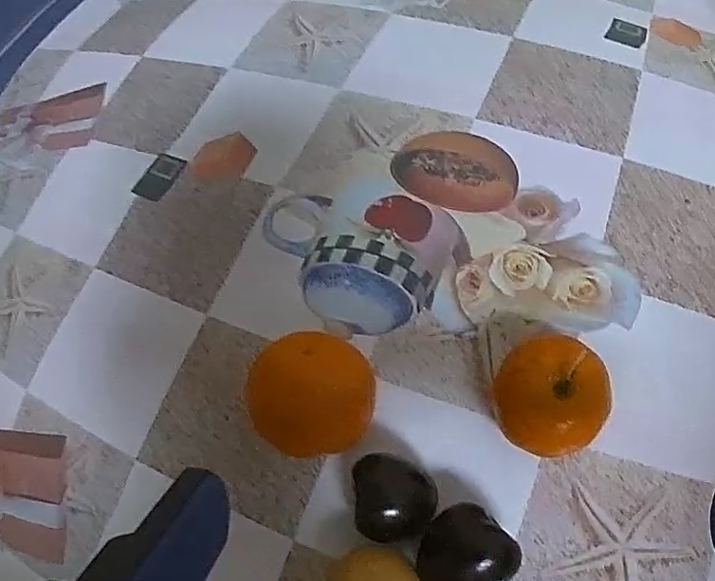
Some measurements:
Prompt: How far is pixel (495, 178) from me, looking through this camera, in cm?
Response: 22.9 cm

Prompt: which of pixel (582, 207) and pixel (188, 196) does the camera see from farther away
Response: Pixel (188, 196)

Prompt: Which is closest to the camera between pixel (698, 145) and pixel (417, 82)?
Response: Pixel (698, 145)

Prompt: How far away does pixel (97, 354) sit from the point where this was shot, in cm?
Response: 22.1 cm

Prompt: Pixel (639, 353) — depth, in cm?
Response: 18.5 cm

